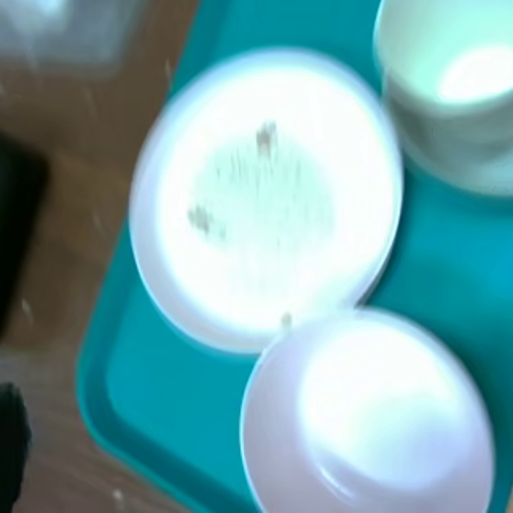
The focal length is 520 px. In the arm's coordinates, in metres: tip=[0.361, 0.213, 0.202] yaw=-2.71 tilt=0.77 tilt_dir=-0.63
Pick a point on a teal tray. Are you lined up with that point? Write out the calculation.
Teal tray: pixel (480, 274)
Spot straight below the gripper: (432, 370)
Gap right in the picture ~ 0.024 m
Gap up in the picture ~ 0.050 m
Picture right, in the arm's axes = (cos(yaw), sin(yaw)) = (cos(-2.71), sin(-2.71)) = (-0.908, -0.418)
Picture up, in the arm's axes = (-sin(yaw), cos(yaw)) = (0.418, -0.908)
Move = gap right * picture right + gap up * picture up = 0.024 * (-0.908, -0.418) + 0.050 * (0.418, -0.908) = (-0.001, -0.055) m
Target = tip + move = (0.361, 0.213) + (-0.001, -0.055) = (0.360, 0.158) m
Length of the move = sqrt((-0.001)**2 + (-0.055)**2) = 0.055 m
Lined up (within 0.02 m)? 0.055 >= 0.02, so no
